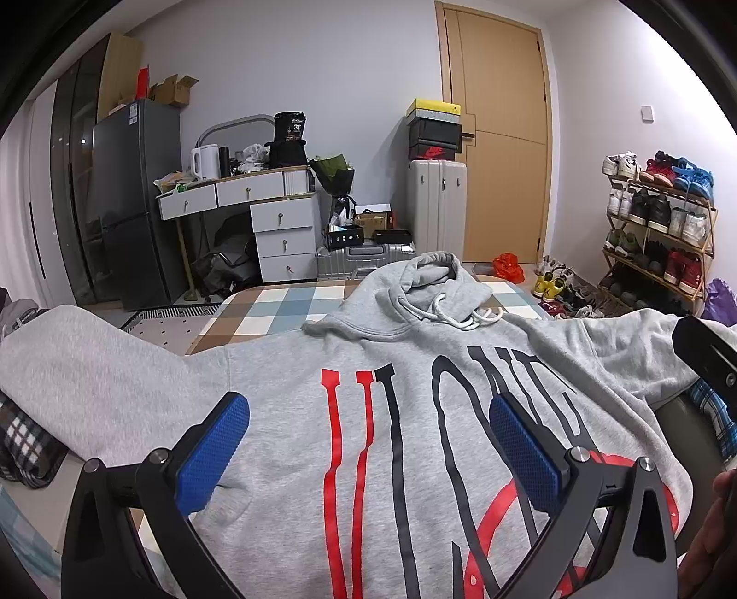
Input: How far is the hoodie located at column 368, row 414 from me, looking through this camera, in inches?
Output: 12 in.
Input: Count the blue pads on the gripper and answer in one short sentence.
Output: There are two blue pads on the gripper.
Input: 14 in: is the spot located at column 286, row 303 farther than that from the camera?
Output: Yes.
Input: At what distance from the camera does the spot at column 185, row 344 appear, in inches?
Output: 48 in.
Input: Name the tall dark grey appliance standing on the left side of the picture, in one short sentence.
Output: It is a refrigerator.
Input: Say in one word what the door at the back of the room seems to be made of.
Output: Wood
